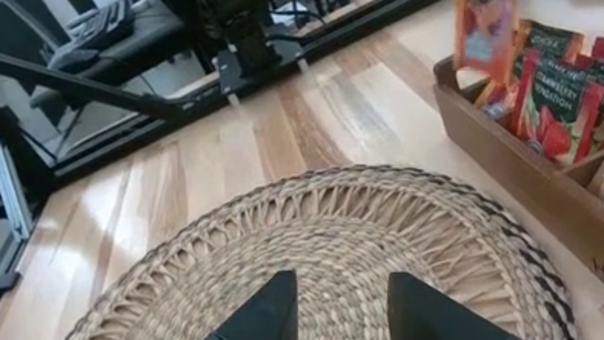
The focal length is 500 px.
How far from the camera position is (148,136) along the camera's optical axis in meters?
0.707

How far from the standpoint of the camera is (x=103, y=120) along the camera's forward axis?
2.687 ft

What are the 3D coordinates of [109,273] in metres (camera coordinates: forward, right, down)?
(0.462, -0.181, 0.097)

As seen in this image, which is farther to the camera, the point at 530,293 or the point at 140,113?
the point at 140,113

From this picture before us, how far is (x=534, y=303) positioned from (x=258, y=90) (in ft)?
1.663

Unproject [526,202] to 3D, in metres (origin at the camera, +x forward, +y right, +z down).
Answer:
(0.311, 0.140, 0.020)

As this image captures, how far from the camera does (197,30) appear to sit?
1.055 metres

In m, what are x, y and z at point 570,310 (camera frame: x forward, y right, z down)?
(0.246, 0.135, 0.070)

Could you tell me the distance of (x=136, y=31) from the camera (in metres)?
1.126

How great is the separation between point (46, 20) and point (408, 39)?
3496 millimetres

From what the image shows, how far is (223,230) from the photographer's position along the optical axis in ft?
1.454

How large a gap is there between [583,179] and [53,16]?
388.9 centimetres

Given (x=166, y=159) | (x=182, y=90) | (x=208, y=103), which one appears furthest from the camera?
(x=182, y=90)

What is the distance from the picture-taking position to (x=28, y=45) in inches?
128.24

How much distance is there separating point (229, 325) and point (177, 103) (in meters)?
0.669

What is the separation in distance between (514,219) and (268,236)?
0.187m

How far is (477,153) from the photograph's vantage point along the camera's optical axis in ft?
1.200

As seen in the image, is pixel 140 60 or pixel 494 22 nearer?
pixel 494 22

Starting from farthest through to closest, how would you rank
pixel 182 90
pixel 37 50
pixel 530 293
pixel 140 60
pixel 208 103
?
pixel 37 50 > pixel 140 60 > pixel 182 90 > pixel 208 103 > pixel 530 293

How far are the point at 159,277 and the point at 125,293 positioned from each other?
3.3 centimetres

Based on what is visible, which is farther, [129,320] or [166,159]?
[166,159]

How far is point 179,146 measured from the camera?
651 mm

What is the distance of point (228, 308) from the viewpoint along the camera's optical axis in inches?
13.84
